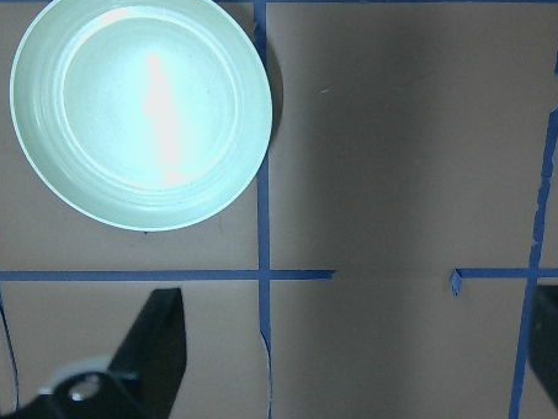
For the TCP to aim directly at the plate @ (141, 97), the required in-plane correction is 16 cm left and 3 cm up.
